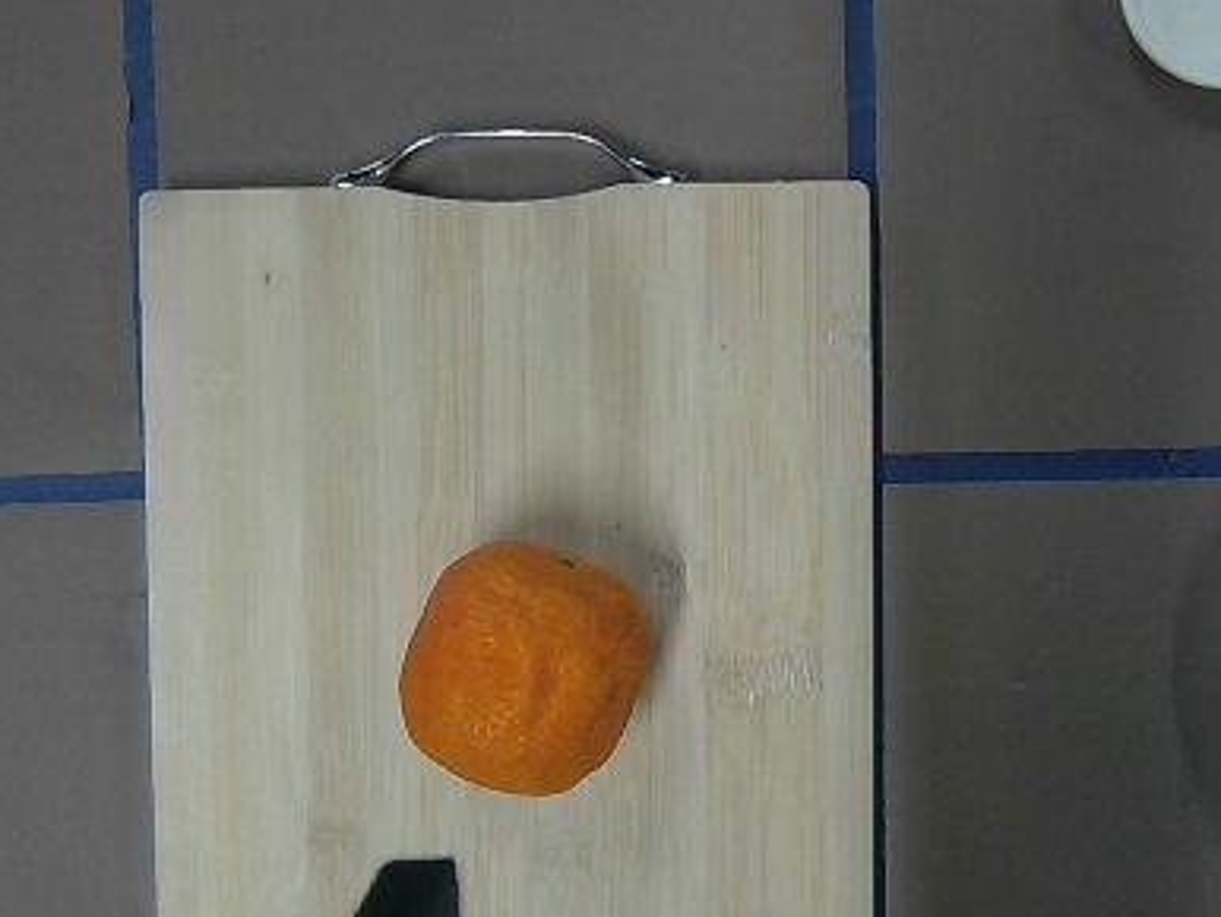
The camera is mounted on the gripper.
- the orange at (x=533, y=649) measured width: 0.068 m
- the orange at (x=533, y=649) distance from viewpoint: 0.427 m
